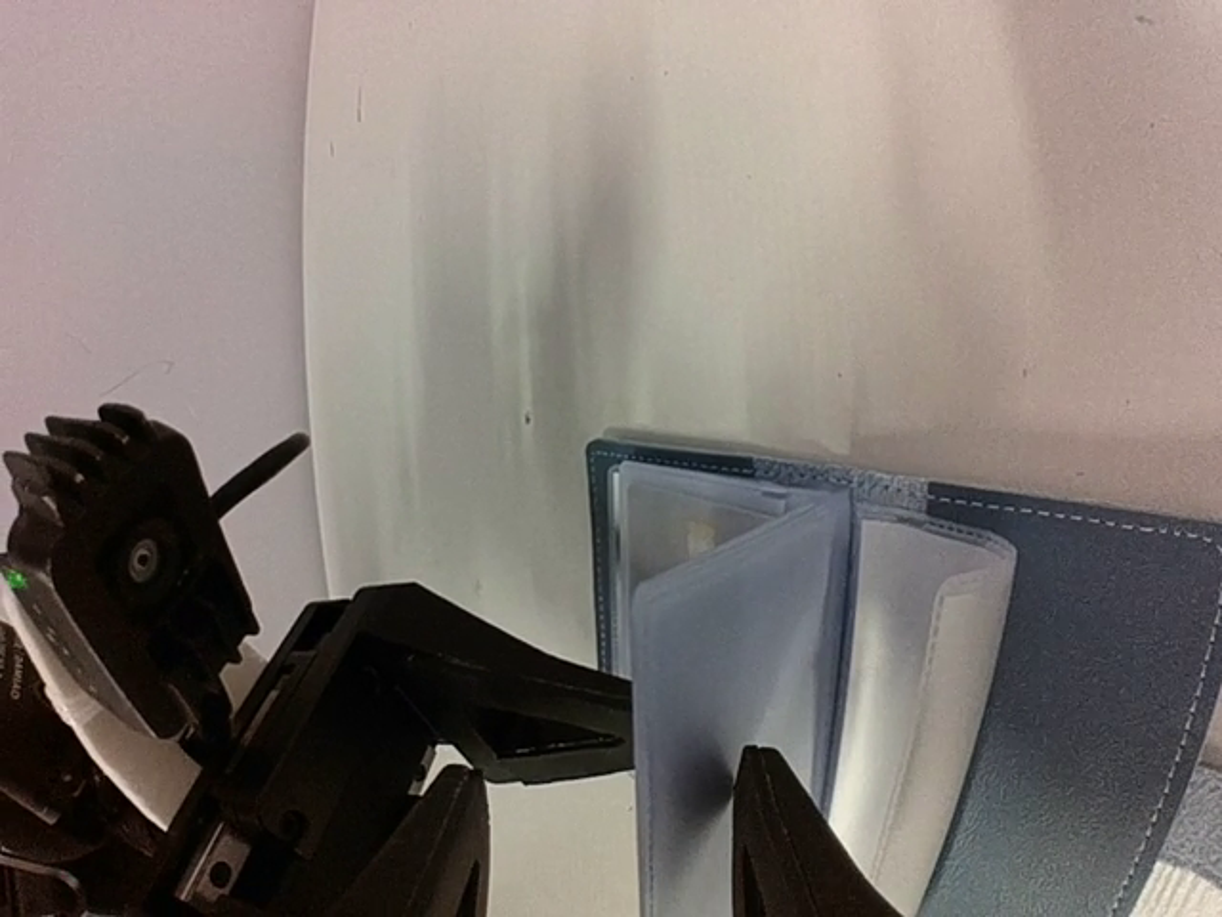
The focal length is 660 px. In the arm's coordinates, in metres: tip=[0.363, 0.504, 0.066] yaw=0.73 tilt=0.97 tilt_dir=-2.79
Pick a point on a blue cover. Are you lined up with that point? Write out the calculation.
Blue cover: pixel (1110, 669)
Where the gripper would land if lowered straight down: (836, 667)
Gap right in the picture ~ 0.059 m
Gap up in the picture ~ 0.017 m
Picture right, in the arm's axes = (cos(yaw), sin(yaw)) = (cos(0.73), sin(0.73)) = (0.745, 0.667)
Picture up, in the arm's axes = (-sin(yaw), cos(yaw)) = (-0.667, 0.745)
Move = gap right * picture right + gap up * picture up = 0.059 * (0.745, 0.667) + 0.017 * (-0.667, 0.745) = (0.033, 0.052) m
Target = tip + move = (0.363, 0.504) + (0.033, 0.052) = (0.396, 0.556) m
Length of the move = sqrt(0.033**2 + 0.052**2) = 0.062 m
Lined up (within 0.02 m)? 0.062 >= 0.02, so no
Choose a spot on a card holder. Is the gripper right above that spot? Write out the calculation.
Card holder: pixel (930, 583)
Where the gripper would land if lowered straight down: (836, 667)
Gap right in the picture ~ 0.021 m
Gap up in the picture ~ 0.025 m
Picture right, in the arm's axes = (cos(yaw), sin(yaw)) = (cos(0.73), sin(0.73)) = (0.745, 0.667)
Picture up, in the arm's axes = (-sin(yaw), cos(yaw)) = (-0.667, 0.745)
Move = gap right * picture right + gap up * picture up = 0.021 * (0.745, 0.667) + 0.025 * (-0.667, 0.745) = (-0.001, 0.033) m
Target = tip + move = (0.363, 0.504) + (-0.001, 0.033) = (0.362, 0.537) m
Length of the move = sqrt((-0.001)**2 + 0.033**2) = 0.033 m
Lined up (within 0.02 m)? 0.033 >= 0.02, so no
